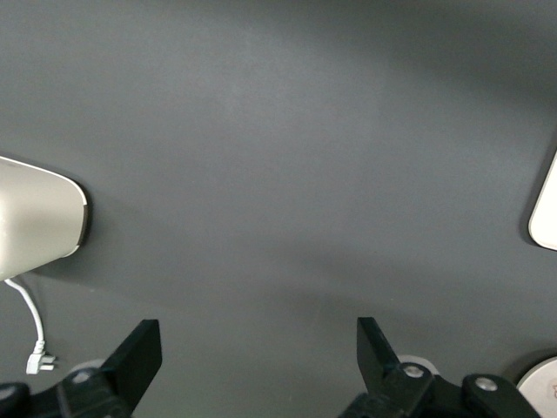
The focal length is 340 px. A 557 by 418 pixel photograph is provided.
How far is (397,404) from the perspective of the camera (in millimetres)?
86

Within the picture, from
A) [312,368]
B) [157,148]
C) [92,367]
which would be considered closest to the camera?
[92,367]

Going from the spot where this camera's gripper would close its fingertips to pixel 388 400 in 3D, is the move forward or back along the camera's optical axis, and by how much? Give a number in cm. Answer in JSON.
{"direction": "back", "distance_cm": 7.6}

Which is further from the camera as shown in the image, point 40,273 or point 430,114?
point 40,273

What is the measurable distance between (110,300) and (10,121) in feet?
1.082

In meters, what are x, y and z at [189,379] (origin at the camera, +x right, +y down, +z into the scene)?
(-0.162, 0.293, 0.590)

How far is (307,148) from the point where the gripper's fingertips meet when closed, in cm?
38.5

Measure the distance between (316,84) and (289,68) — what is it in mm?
46

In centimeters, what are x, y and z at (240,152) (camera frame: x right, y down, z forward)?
(-6.2, -9.2, 51.9)

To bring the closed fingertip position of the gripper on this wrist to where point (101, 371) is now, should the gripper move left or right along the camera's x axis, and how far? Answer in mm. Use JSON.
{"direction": "left", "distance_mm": 51}

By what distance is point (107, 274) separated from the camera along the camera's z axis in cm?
56.7

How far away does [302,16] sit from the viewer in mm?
481

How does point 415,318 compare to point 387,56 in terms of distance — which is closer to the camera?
point 387,56

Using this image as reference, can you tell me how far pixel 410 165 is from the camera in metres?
0.506

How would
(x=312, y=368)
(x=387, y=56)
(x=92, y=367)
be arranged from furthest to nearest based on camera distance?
(x=312, y=368)
(x=387, y=56)
(x=92, y=367)

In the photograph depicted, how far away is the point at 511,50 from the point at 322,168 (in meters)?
0.310

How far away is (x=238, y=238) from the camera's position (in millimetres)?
542

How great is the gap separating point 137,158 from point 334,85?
0.324m

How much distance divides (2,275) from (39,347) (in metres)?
0.237

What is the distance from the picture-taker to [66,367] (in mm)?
601

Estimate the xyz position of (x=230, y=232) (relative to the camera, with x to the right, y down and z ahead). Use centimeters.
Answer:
(-8.2, 3.2, 54.1)

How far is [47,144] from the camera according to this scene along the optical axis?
53.6cm

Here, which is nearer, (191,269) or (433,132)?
(433,132)

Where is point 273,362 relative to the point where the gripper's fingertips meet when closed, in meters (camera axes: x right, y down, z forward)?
(-0.003, 0.194, 0.410)

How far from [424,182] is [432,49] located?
190 millimetres

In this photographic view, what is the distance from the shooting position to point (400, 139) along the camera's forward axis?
50.1 cm

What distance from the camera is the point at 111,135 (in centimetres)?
52.7
